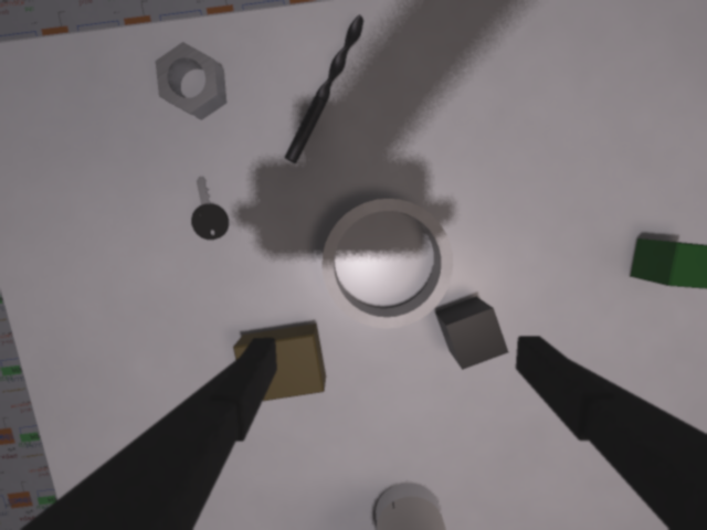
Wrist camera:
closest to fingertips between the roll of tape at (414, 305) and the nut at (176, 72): the roll of tape
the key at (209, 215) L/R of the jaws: left
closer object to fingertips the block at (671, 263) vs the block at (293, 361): the block at (293, 361)
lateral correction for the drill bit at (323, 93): left
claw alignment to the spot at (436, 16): 4.3 centimeters right, 16.8 centimeters up
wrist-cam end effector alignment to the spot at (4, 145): 26.7 centimeters left, 8.0 centimeters up
